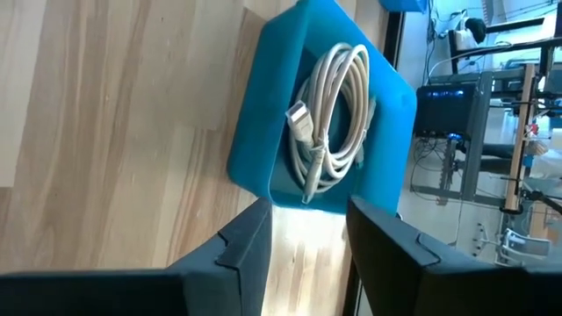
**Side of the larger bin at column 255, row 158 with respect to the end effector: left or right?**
Left.

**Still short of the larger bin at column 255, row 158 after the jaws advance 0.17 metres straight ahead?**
No.

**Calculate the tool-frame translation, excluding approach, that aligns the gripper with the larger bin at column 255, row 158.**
Left 0.035 metres, down 0.026 metres.

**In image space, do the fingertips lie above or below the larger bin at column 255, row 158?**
Below.

